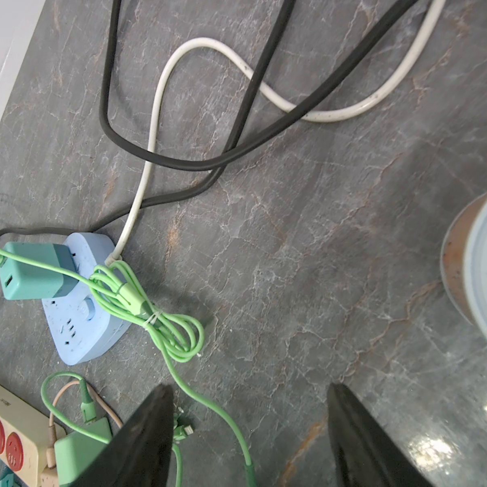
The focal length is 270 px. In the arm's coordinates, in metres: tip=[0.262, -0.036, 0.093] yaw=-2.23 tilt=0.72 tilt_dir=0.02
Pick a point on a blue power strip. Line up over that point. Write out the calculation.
Blue power strip: pixel (86, 330)
Spot straight below the gripper: (317, 339)
Offset right in the image ≈ -0.196 m
Offset up in the image ≈ -0.013 m (measured parallel to the ground, though from here the point appears above the landing spot)
Image right, in the arm's axes = (cos(yaw), sin(yaw)) = (cos(-2.23), sin(-2.23)) = (-0.612, -0.790)
Image up, in the arm's axes = (-sin(yaw), cos(yaw)) = (0.790, -0.612)
Move = offset right × image right + offset up × image up = -0.196 × (-0.612, -0.790) + (-0.013) × (0.790, -0.612) = (0.110, 0.163) m
Target = tip + move = (0.262, -0.036) + (0.110, 0.163) = (0.372, 0.127) m
Distance to move = √(0.110² + 0.163²) = 0.197 m
Lined up already (within 0.02 m)? 0.197 ≥ 0.02, so no
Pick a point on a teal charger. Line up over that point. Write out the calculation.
Teal charger: pixel (27, 281)
Spot straight below the gripper: (317, 339)
Offset right in the image ≈ -0.207 m
Offset up in the image ≈ 0.028 m
Image right, in the arm's axes = (cos(yaw), sin(yaw)) = (cos(-2.23), sin(-2.23)) = (-0.612, -0.790)
Image up, in the arm's axes = (-sin(yaw), cos(yaw)) = (0.790, -0.612)
Move = offset right × image right + offset up × image up = -0.207 × (-0.612, -0.790) + 0.028 × (0.790, -0.612) = (0.149, 0.146) m
Target = tip + move = (0.262, -0.036) + (0.149, 0.146) = (0.411, 0.110) m
Distance to move = √(0.149² + 0.146²) = 0.209 m
Lined up already (within 0.02 m)? 0.209 ≥ 0.02, so no
